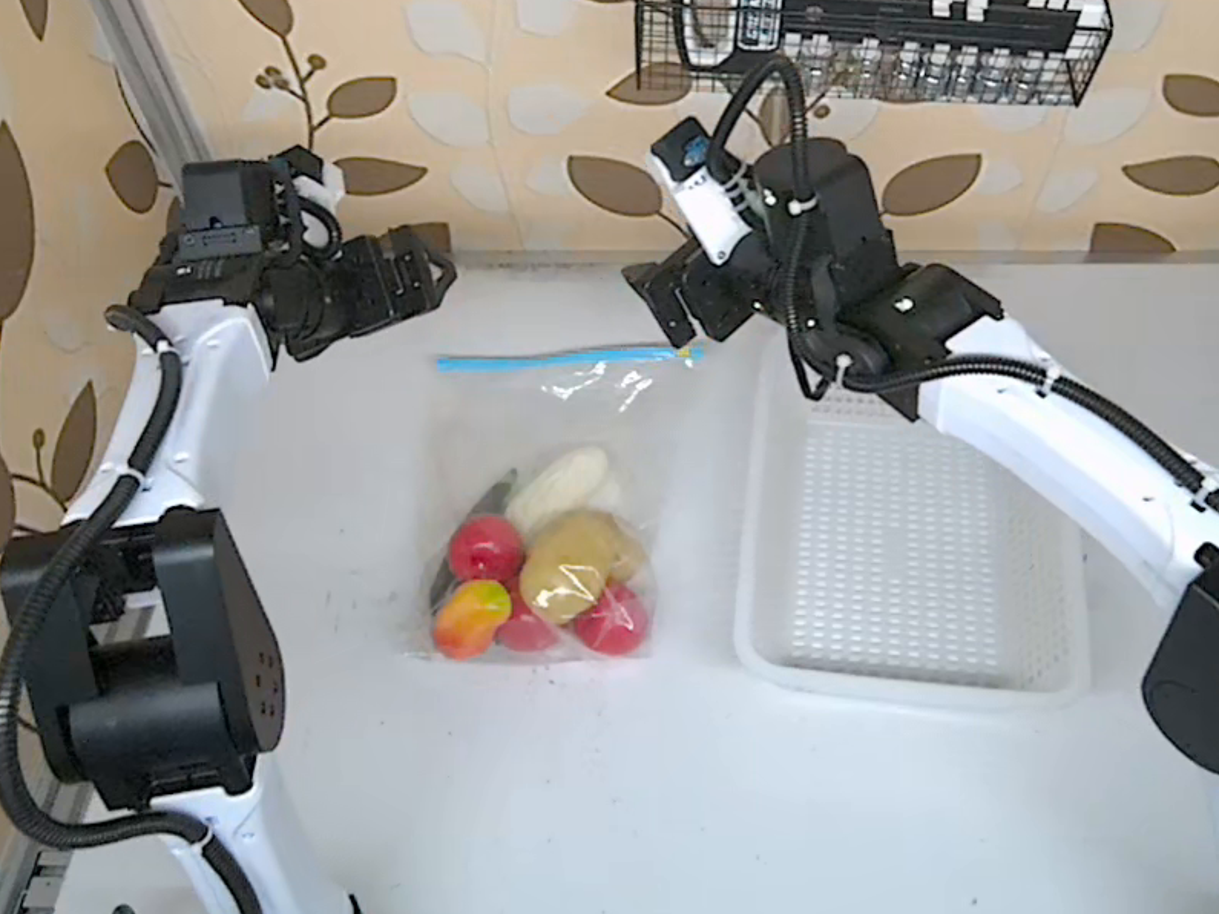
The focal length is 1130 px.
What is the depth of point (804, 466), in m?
1.061
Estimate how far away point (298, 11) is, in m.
1.034
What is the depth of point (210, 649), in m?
0.497
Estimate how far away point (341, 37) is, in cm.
105.9
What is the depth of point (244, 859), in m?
0.568
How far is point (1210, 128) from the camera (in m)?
1.128
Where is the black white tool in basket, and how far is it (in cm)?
(738, 3), 84.9 cm
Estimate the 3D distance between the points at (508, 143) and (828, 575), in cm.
53.4
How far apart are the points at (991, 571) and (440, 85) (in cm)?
68.7
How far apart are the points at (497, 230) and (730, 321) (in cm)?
51.9
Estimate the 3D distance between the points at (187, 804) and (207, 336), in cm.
24.0
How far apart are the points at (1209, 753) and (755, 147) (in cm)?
75.6
